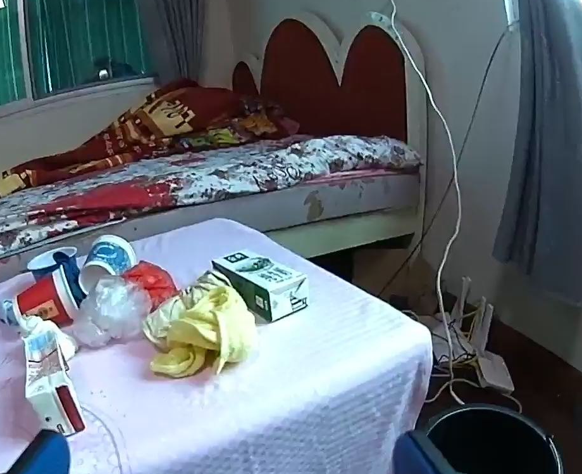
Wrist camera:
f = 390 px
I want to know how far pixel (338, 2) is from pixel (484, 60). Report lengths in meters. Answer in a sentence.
Taking depth into account, pixel (338, 2) and pixel (484, 60) are 0.704 m apart.
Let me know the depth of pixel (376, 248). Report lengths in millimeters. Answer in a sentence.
The distance from the camera to pixel (376, 248) is 1254 mm.
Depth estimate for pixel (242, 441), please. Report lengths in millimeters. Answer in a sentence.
The range from the camera to pixel (242, 441) is 272 mm.
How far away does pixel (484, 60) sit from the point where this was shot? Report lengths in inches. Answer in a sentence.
The estimated depth of pixel (484, 60) from the camera is 37.3 in.
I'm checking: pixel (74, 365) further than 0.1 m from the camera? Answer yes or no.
Yes.
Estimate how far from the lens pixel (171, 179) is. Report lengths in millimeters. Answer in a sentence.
The range from the camera to pixel (171, 179) is 864 mm.
